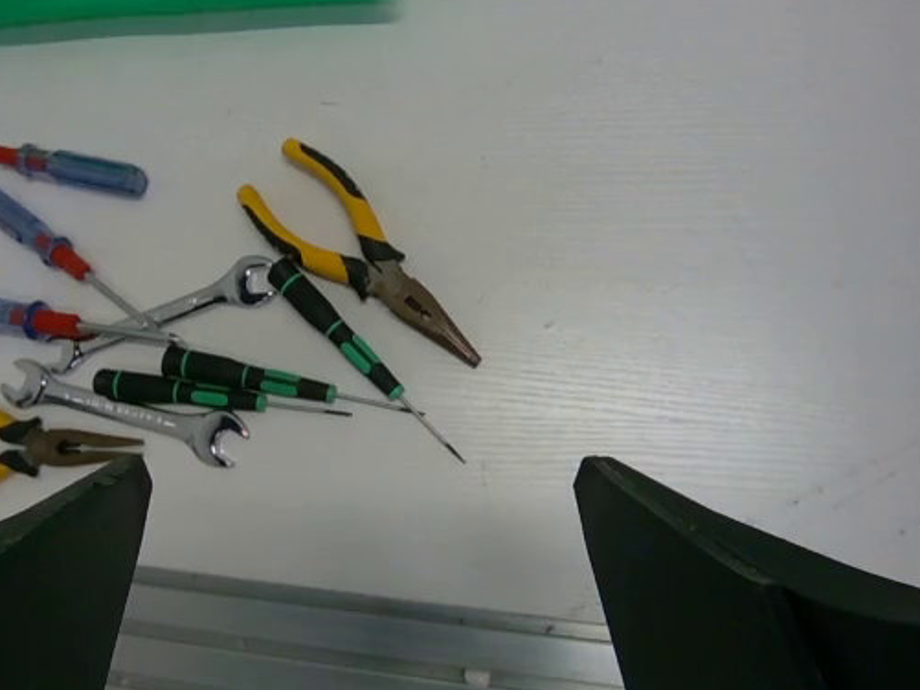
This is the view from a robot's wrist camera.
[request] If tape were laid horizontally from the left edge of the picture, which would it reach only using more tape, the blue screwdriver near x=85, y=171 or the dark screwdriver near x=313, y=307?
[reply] the dark screwdriver
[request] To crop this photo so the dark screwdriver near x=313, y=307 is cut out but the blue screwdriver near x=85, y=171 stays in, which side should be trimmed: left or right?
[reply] right
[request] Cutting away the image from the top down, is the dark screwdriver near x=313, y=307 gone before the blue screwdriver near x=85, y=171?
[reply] no
